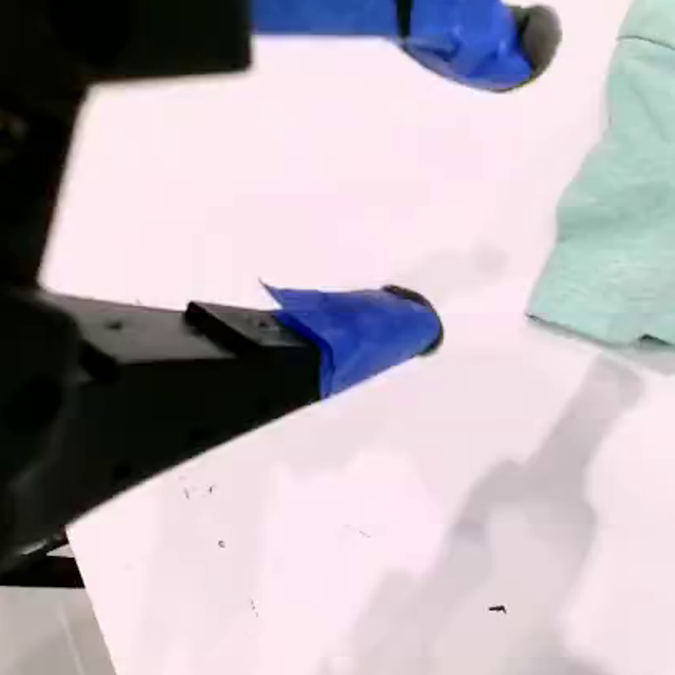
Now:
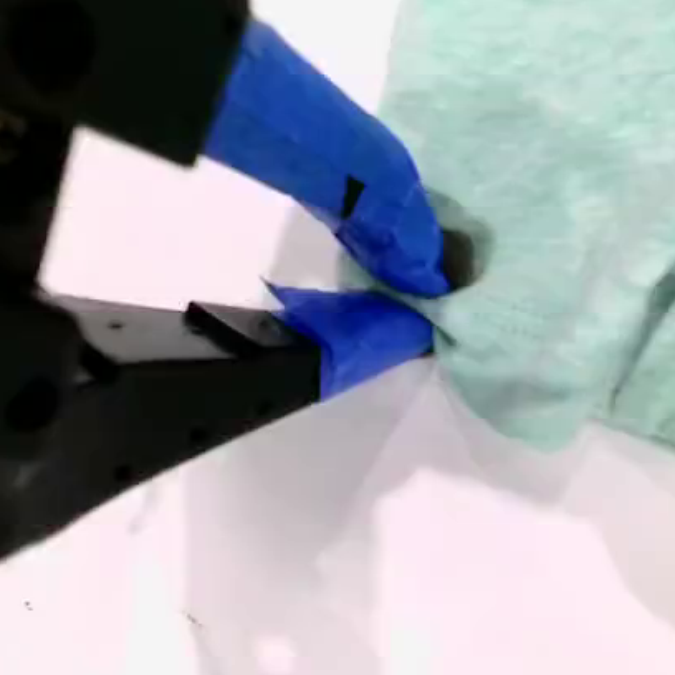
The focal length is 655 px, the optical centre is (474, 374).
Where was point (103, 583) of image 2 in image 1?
[279, 528]
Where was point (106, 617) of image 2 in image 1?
[276, 553]
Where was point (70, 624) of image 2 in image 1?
[243, 564]
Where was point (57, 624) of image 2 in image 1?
[231, 566]
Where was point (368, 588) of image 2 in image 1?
[481, 493]
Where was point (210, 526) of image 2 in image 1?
[375, 474]
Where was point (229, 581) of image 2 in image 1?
[382, 509]
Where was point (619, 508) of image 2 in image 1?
[626, 420]
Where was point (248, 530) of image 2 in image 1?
[403, 472]
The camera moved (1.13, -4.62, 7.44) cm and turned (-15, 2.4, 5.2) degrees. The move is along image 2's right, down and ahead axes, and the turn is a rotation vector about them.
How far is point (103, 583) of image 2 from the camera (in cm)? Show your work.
Match in image 1: (279, 528)
Lens distortion: small
With the camera's turn undone = (279, 528) rotated by (15, -2.4, -5.2) degrees = (262, 373)
Parallax in y = 373 − 583 = -210 px
Pixels from centre = 373 − 374 = -1 px
Depth = (focal length × move down − pixels from centre × move ahead) ÷ parallax = (655 × (-4.62) − (-1) × 7.44) ÷ (-210) = (-3026.1 − (-7.44)) ÷ (-210) = -3018.66 ÷ (-210) = 14.4 cm
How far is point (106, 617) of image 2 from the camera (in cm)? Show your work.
Match in image 1: (276, 553)
Lens distortion: small
With the camera's turn undone = (276, 553) rotated by (15, -2.4, -5.2) degrees = (263, 396)
Parallax in y = 396 − 617 = -221 px
Pixels from centre = 396 − 374 = 22 px
Depth = (focal length × move down − pixels from centre × move ahead) ÷ parallax = (655 × (-4.62) − 22 × 7.44) ÷ (-221) = (-3026.1 − 163.68) ÷ (-221) = -3189.78 ÷ (-221) = 14.4 cm
